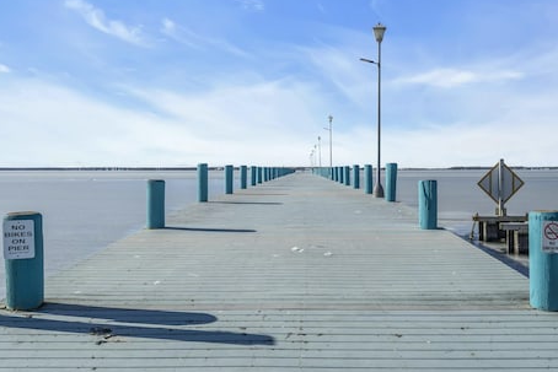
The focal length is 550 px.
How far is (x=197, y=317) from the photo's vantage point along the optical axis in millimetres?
5217

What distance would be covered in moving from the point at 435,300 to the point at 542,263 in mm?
1149

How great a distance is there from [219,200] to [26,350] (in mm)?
15039

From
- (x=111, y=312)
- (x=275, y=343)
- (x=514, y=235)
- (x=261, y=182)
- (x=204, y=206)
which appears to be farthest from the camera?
(x=261, y=182)

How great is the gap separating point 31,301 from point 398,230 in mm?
7117

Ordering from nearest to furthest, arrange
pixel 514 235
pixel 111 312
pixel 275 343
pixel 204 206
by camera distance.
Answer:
pixel 275 343
pixel 111 312
pixel 514 235
pixel 204 206

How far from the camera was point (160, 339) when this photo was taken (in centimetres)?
464

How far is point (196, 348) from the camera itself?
4.42 meters

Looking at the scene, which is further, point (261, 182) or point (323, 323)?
point (261, 182)

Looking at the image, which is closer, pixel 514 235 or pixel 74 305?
pixel 74 305

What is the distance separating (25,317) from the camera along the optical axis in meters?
5.22

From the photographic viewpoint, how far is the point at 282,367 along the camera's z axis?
13.2 ft

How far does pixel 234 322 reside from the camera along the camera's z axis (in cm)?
503

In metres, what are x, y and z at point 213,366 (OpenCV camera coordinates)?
(-0.48, 1.32, 4.07)

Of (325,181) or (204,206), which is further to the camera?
(325,181)

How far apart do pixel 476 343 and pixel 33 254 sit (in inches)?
162

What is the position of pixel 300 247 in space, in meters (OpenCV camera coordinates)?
(0.35, 0.99, 8.86)

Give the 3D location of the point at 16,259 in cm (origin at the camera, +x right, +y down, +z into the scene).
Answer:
(-248, 70, 533)

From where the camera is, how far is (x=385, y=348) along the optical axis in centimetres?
440

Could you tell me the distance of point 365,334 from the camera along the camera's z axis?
4.70 m

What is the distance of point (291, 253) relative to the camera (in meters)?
8.31

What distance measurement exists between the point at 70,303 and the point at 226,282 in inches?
67.5

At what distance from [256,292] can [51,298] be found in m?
2.13
